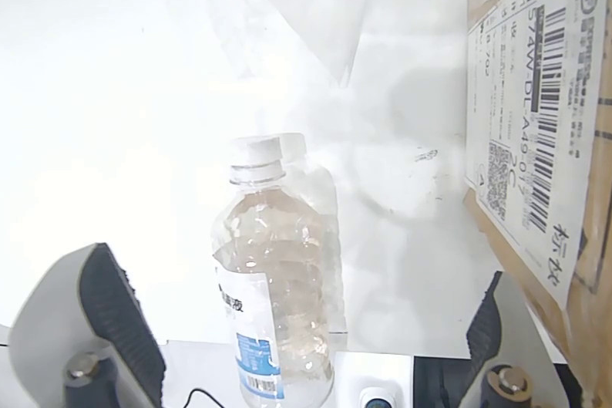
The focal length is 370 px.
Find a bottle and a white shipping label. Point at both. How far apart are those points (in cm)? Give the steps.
Bottle: pixel (268, 235), depth: about 21.8 cm
White shipping label: pixel (244, 291), depth: about 20.6 cm
Offset in the image plane: about 3.4 cm
Depth offset = 21.8 - 20.6 = 1.2 cm
Total distance = sqrt(offset in the image plane^2 + depth offset^2) = sqrt(3.4^2 + 1.2^2) = 3.6 cm
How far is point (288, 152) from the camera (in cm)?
23.4
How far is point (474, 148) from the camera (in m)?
0.177
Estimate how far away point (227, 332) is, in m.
0.307
